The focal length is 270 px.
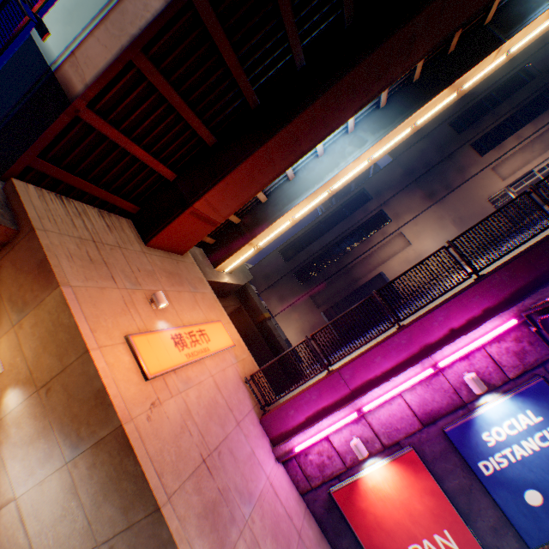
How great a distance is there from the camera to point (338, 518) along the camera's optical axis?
7.67 meters

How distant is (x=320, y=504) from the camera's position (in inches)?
308

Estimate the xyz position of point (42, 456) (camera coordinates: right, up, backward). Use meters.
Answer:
(-4.49, -3.53, -5.31)

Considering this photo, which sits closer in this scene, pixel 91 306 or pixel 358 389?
pixel 91 306

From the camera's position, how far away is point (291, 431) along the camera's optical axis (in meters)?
8.23

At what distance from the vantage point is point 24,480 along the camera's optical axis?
17.7 ft

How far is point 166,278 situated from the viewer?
918cm

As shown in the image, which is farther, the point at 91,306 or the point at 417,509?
the point at 417,509

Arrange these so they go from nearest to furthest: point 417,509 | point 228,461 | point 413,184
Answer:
point 228,461 < point 417,509 < point 413,184

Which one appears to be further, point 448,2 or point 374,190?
point 374,190

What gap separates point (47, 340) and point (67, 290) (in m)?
1.07

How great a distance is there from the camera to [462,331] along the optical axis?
724 cm

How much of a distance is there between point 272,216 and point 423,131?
23092 mm

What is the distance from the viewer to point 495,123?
25.7 metres

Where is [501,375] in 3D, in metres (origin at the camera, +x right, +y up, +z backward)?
(5.70, -2.53, -6.89)

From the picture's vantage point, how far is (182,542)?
4477mm

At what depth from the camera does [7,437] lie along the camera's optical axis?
221 inches

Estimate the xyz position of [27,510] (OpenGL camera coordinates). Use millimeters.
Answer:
(-4755, -4557, -5293)

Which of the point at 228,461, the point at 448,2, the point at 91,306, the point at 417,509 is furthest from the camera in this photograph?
the point at 448,2

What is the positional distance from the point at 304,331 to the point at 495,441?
73.5ft

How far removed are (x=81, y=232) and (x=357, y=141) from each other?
472 inches

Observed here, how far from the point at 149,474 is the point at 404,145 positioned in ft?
106

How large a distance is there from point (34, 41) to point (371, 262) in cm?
2684
